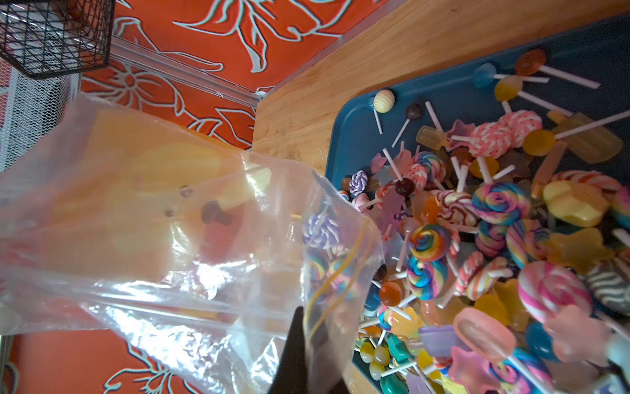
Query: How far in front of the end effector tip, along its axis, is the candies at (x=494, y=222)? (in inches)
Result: 1.6 in
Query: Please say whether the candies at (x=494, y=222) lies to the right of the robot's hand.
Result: yes
